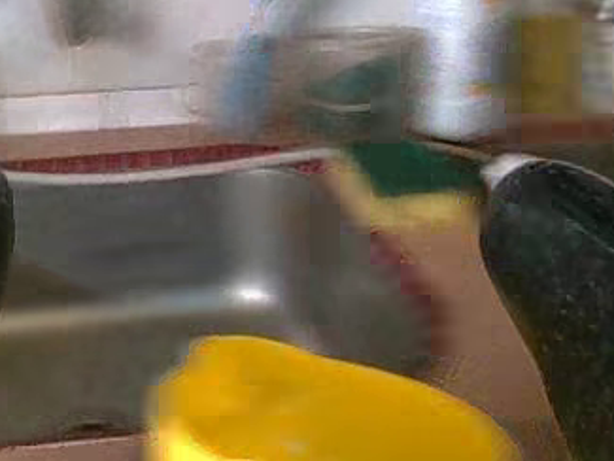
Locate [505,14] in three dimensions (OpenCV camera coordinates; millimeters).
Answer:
(168, -186, 660)

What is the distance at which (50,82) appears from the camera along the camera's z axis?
665mm

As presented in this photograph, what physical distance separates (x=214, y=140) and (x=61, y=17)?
0.173 meters

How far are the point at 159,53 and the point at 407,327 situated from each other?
14.24 inches

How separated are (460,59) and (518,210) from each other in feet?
1.879

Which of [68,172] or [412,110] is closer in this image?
[68,172]

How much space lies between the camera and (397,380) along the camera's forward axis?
0.301m

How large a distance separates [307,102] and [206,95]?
95 mm

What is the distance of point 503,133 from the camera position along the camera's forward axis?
716 mm

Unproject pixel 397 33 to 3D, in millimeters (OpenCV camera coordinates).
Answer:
(78, -174, 666)

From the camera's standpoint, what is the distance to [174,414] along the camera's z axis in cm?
24.0

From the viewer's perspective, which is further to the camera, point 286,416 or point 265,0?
point 265,0

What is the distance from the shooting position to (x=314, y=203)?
2.033ft

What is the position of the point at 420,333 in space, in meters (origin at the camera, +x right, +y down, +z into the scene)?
(0.060, 0.055, 0.439)

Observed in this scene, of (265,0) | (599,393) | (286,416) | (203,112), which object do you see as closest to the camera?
(599,393)

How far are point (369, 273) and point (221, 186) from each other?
7.30 inches

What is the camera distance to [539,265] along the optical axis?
0.096m

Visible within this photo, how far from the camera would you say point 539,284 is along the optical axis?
9.6cm

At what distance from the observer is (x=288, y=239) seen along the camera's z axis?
0.659 m

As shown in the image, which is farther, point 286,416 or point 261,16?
point 261,16

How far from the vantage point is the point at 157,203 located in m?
0.651

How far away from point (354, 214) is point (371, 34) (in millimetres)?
205

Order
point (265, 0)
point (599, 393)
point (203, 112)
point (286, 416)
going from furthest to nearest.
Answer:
point (203, 112) > point (265, 0) > point (286, 416) > point (599, 393)
